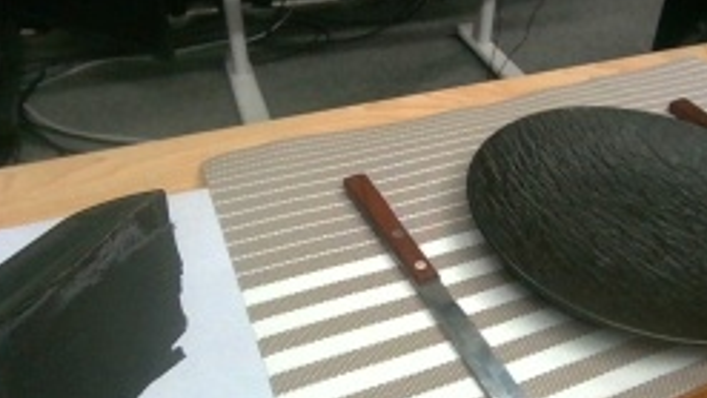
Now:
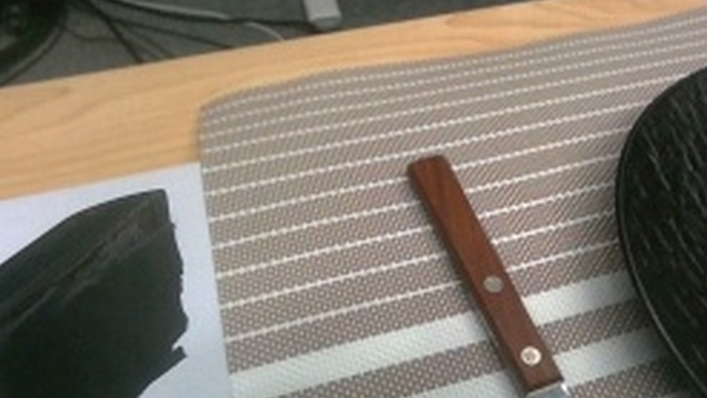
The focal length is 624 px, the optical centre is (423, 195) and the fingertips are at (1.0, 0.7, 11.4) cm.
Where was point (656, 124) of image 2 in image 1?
[493, 147]
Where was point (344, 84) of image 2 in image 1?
[298, 144]
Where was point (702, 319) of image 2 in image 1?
[516, 239]
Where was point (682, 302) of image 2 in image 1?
[505, 231]
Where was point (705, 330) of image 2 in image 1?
[518, 243]
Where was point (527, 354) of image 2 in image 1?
[418, 264]
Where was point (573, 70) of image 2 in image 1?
[449, 128]
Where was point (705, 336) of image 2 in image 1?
[517, 246]
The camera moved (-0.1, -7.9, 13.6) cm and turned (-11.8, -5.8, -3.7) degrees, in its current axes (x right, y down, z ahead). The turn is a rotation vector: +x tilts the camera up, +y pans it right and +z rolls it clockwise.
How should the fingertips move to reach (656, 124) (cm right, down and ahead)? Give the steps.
Match in image 1: (493, 147)
Lens distortion: small
Without the rotation = (493, 147) rotated by (11.8, 5.8, 3.7) degrees = (569, 19)
Shift in y = 19 - 124 = -105 px
Pixels from centre = 19 - 195 = -176 px
Depth = (focal length × move down - pixels from centre × move ahead) / shift = (624 × (-7.9) - (-176) × 13.6) / (-105) = (-4929.6 - (-2393.6)) / (-105) = -2536 / (-105) = 24.2 cm
Right of the camera = (x - centre x) × depth / focal length = (656 - 423) × 24.2 / 624 = 9.0 cm
Down from the camera = (y - centre y) × depth / focal length = (124 - 195) × 24.2 / 624 = -2.8 cm
Offset = (right, down, depth) - fingertips = (9.0, -2.8, 24.2) - (1.0, 0.7, 11.4) = (8.0, -3.5, 12.8) cm
Between the fingers? no
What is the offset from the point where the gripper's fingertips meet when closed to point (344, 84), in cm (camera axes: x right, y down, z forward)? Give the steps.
Match in image 1: (298, 144)
Lens distortion: small
Without the rotation = (298, 144) rotated by (11.8, 5.8, 3.7) degrees = (367, 6)
Shift in y = 6 - 84 = -78 px
Pixels from centre = 6 - 195 = -189 px
Depth = (focal length × move down - pixels from centre × move ahead) / shift = (624 × (-7.9) - (-189) × 13.6) / (-78) = (-4929.6 - (-2570.4)) / (-78) = -2359.2 / (-78) = 30.2 cm
Right of the camera = (x - centre x) × depth / focal length = (344 - 423) × 30.2 / 624 = -3.8 cm
Down from the camera = (y - centre y) × depth / focal length = (84 - 195) × 30.2 / 624 = -5.4 cm
Offset = (right, down, depth) - fingertips = (-3.8, -5.4, 30.2) - (1.0, 0.7, 11.4) = (-4.8, -6.1, 18.8) cm
Between the fingers? no
